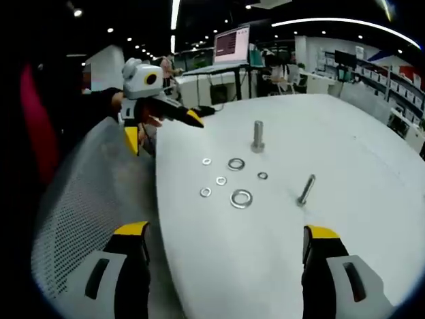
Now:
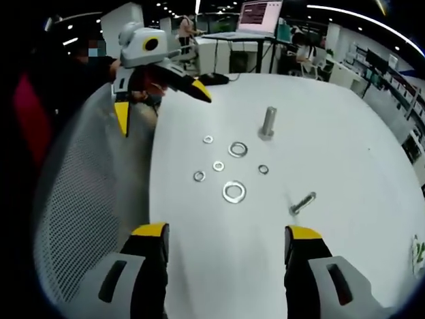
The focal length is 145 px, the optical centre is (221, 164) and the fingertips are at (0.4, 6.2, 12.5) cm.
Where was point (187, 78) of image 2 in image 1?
[182, 108]
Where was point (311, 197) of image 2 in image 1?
[312, 179]
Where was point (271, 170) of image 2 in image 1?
[270, 174]
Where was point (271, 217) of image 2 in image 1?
[281, 214]
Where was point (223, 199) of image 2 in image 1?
[231, 206]
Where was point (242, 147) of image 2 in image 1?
[239, 162]
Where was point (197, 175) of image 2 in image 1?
[203, 191]
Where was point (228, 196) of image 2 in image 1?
[236, 203]
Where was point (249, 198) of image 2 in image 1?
[256, 201]
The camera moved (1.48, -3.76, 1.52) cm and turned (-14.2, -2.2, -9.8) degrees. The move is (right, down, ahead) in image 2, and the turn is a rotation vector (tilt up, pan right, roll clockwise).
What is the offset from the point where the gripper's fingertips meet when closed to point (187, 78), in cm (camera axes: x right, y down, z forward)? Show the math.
Same point in image 1: (182, 108)
Lens distortion: too large to triangulate
Estimated depth ≈ 21.4 cm
Right of the camera ≈ -5.8 cm
Down from the camera ≈ -14.9 cm
Offset = (right, down, depth) - fingertips = (-5.8, -14.9, 21.4) - (0.4, 6.2, 12.5) = (-6.2, -21.1, 8.9) cm
Between the fingers? no
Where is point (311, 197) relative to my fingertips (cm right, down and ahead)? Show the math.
Same point in image 1: (312, 179)
Lens distortion: large, but it has little effect on this depth
Without the rotation = (312, 179) rotated by (14.2, 2.2, 9.8) degrees = (318, 159)
Disparity in y = 159 - 197 = -38 px
Pixels from centre = 159 - 164 = -5 px
Depth = (focal length × move down - pixels from centre × move ahead) / disparity = (145 × (-3.76) - (-5) × 1.52) / (-38) = (-545.2 - (-7.6)) / (-38) = -537.6 / (-38) = 14.1 cm
Right of the camera ≈ 10.5 cm
Down from the camera ≈ 3.9 cm
Offset = (right, down, depth) - fingertips = (10.5, 3.9, 14.1) - (0.4, 6.2, 12.5) = (10.1, -2.3, 1.6) cm
Between the fingers? no
